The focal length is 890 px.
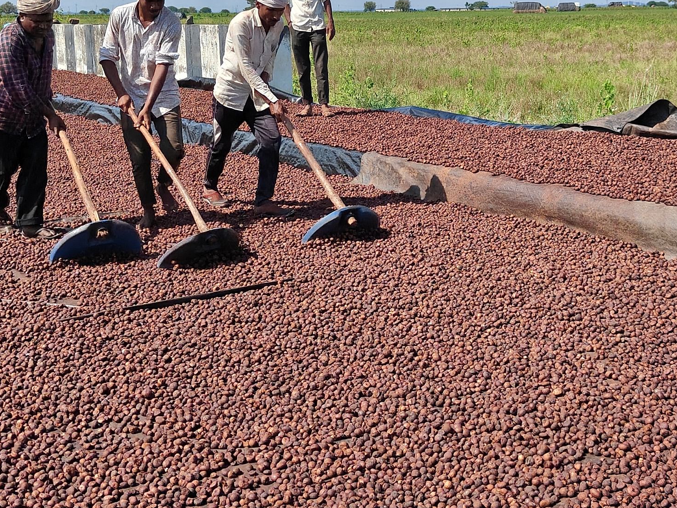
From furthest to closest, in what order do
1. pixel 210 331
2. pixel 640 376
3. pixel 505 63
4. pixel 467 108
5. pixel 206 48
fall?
1. pixel 505 63
2. pixel 206 48
3. pixel 467 108
4. pixel 210 331
5. pixel 640 376

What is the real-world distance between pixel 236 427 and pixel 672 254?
8.74ft

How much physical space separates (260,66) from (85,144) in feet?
12.5

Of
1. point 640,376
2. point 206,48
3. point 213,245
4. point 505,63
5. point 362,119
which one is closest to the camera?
point 640,376

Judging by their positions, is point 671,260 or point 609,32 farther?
point 609,32

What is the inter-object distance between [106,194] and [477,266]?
323 centimetres

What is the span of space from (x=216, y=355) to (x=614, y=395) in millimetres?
1561

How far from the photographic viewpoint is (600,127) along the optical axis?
23.7ft

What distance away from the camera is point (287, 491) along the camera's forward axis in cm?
270

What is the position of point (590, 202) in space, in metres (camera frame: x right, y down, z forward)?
(1.44, -0.30, 5.05)

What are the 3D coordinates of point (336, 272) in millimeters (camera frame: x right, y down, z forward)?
(-7, 95, 4659)

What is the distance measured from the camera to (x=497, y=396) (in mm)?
3226

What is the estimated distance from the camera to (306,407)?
3.23 meters

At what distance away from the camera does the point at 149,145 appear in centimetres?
548

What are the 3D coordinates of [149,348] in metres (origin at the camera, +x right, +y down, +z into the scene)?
(-0.78, 0.39, 3.78)

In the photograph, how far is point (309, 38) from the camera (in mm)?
8852

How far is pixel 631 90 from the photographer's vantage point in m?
11.7

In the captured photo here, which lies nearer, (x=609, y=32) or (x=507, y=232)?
(x=507, y=232)

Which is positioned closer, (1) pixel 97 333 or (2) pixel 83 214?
(1) pixel 97 333

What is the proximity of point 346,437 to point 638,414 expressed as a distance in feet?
3.28

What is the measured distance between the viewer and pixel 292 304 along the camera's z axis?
13.8 feet

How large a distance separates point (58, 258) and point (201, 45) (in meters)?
9.14

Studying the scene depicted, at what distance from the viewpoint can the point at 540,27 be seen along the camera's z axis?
46.3 metres
